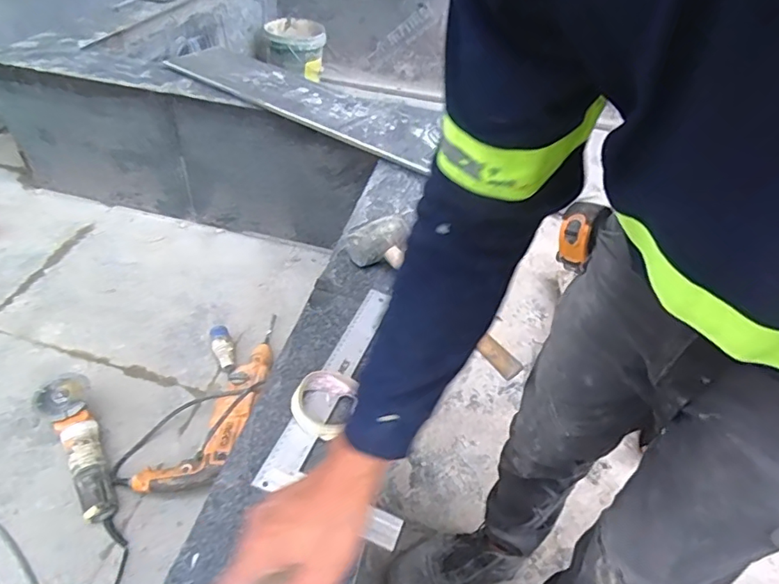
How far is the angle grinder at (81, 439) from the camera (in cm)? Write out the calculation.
Edges: (54, 379), (114, 514)
Real size ≈ 28.0 cm
Size in the image = √((114 − 54)² + (514 − 379)²) = 148 px
Focal length ≈ 510 px
Depth = focal length × real size ÷ size in the image = 510 × 28.0 ÷ 148 = 96.5 cm
